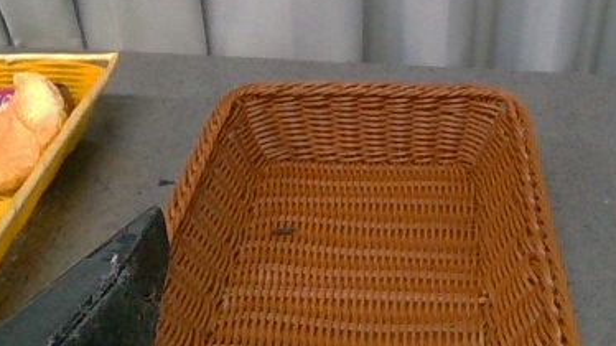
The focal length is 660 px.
**Question:** How should the jaws travel relative to themselves to get to the basket at <364, 299>? Roughly is fine.
**Answer:** left 1 centimetre, then down 26 centimetres, then forward 22 centimetres

